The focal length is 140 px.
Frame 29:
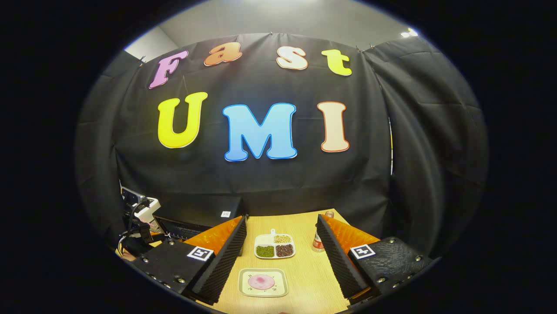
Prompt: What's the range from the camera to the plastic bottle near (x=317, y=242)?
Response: Depth: 39.6cm.

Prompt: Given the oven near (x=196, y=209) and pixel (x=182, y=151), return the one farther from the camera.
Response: Pixel (x=182, y=151), it's more distant.

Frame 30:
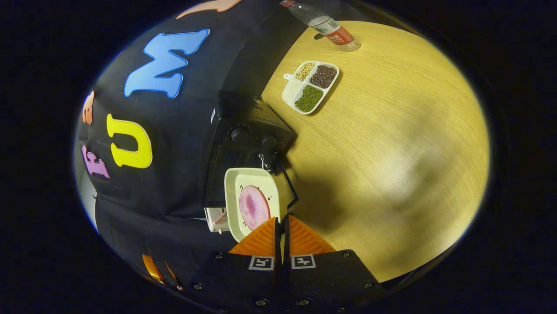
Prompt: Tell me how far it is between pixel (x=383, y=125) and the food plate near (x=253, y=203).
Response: The distance is about 24.2cm.

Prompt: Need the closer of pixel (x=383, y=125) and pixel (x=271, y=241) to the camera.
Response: Pixel (x=271, y=241) is closer to the camera.

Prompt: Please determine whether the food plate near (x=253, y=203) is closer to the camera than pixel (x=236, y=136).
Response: Yes.

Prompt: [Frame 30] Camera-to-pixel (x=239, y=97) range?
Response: Pixel (x=239, y=97) sits about 35.1cm away.

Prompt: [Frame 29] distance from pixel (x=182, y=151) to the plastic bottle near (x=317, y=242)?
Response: Somewhere around 73.6cm.

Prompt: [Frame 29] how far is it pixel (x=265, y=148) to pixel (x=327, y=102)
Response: I'd say 40.4cm.

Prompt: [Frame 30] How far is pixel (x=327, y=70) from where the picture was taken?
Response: 24.2cm from the camera.

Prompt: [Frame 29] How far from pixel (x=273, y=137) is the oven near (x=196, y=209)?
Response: Somewhere around 46.1cm.

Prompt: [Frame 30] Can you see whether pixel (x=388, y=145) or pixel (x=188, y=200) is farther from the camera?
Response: It would be pixel (x=188, y=200).

